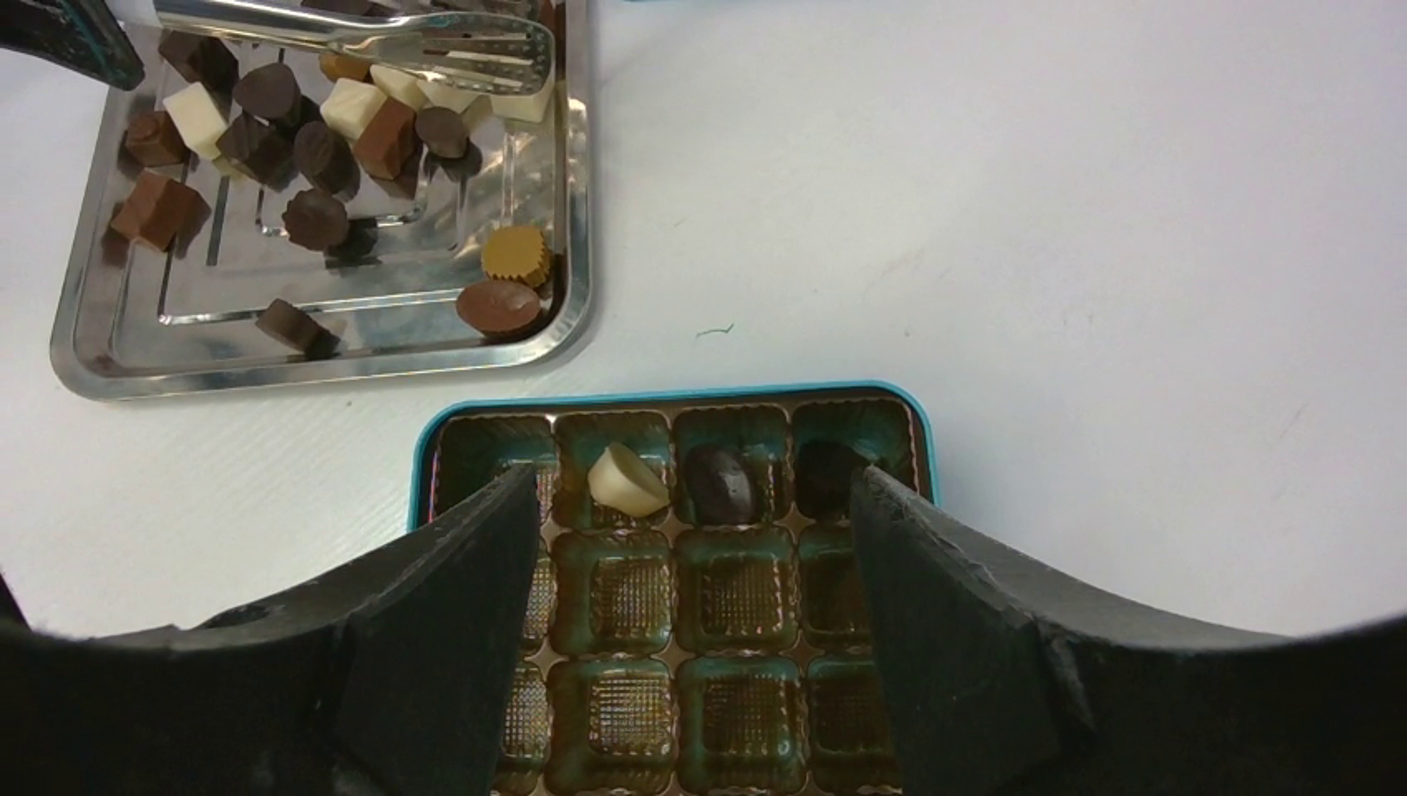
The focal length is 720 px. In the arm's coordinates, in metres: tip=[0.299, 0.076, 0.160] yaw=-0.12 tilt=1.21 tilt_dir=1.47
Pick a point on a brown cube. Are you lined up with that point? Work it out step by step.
Brown cube: pixel (163, 206)
Where the gripper would land, going straight down: (716, 554)
Offset right in the picture ≈ -0.272 m
Offset up in the picture ≈ 0.172 m
Picture right, in the arm's axes = (cos(yaw), sin(yaw)) = (cos(-0.12), sin(-0.12)) = (0.993, -0.120)
Picture up, in the arm's axes = (-sin(yaw), cos(yaw)) = (0.120, 0.993)
Move = offset right × picture right + offset up × picture up = -0.272 × (0.993, -0.120) + 0.172 × (0.120, 0.993) = (-0.249, 0.203) m
Target = tip + move = (0.299, 0.076) + (-0.249, 0.203) = (0.050, 0.279) m
Distance to move = √((-0.249)² + 0.203²) = 0.321 m
Lined up (within 0.02 m)? 0.321 ≥ 0.02, so no
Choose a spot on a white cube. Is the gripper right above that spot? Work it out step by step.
White cube: pixel (354, 100)
Where the gripper would land, going straight down: (716, 554)
Offset right in the picture ≈ -0.178 m
Offset up in the picture ≈ 0.224 m
Picture right, in the arm's axes = (cos(yaw), sin(yaw)) = (cos(-0.12), sin(-0.12)) = (0.993, -0.120)
Picture up, in the arm's axes = (-sin(yaw), cos(yaw)) = (0.120, 0.993)
Move = offset right × picture right + offset up × picture up = -0.178 × (0.993, -0.120) + 0.224 × (0.120, 0.993) = (-0.150, 0.244) m
Target = tip + move = (0.299, 0.076) + (-0.150, 0.244) = (0.149, 0.320) m
Distance to move = √((-0.150)² + 0.244²) = 0.286 m
Lined up (within 0.02 m)? 0.286 ≥ 0.02, so no
